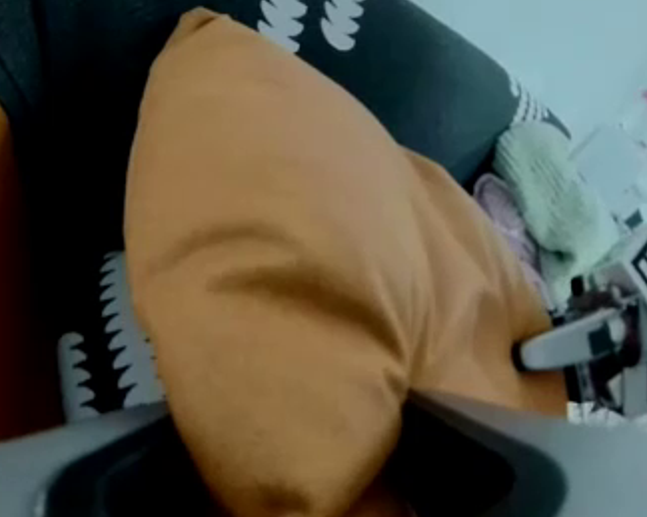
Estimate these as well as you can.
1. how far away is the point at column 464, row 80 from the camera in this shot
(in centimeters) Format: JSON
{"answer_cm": 47.9}
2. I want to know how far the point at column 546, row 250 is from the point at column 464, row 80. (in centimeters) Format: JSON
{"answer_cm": 43.8}
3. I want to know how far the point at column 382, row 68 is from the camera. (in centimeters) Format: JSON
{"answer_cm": 36.5}
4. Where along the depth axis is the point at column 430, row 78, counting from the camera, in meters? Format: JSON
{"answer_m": 0.430}
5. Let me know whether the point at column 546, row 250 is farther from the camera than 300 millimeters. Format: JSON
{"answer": true}
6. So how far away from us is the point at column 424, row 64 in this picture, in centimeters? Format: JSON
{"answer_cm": 40.7}
